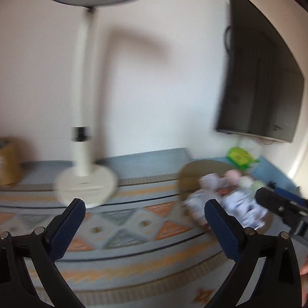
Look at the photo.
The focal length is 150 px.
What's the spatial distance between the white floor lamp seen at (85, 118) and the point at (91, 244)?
0.265m

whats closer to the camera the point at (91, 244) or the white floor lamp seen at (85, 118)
the point at (91, 244)

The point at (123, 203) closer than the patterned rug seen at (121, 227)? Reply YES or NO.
NO

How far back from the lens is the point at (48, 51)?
0.225m

